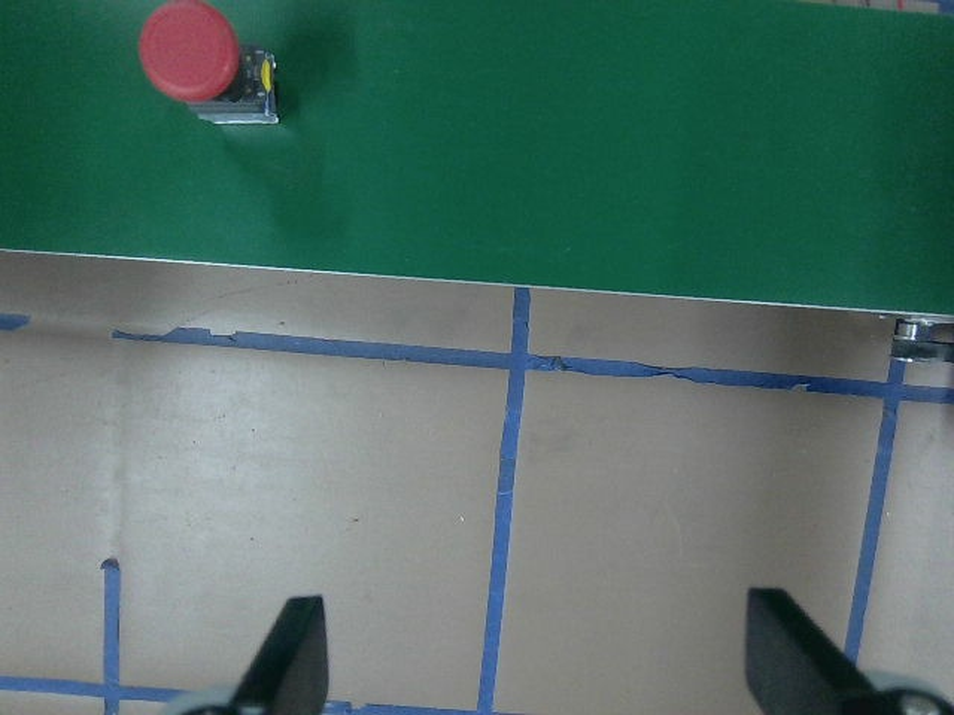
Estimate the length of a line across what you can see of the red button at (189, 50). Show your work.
Physical span ≈ 4.0 cm
Edge pixels: (139, 50), (239, 50)
Span in the image = 239 − 139 = 100 px
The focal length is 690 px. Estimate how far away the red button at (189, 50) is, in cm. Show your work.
Distance = focal length × physical span / span in the image = 690 × 4.0 / 100 = 27.6 cm
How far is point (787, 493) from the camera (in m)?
0.442
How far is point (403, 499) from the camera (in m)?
0.440
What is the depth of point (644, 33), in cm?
34.2
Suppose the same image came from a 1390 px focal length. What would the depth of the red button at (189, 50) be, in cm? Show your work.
Distance = focal length × physical span / span in the image = 1390 × 4.0 / 100 = 55.6 cm
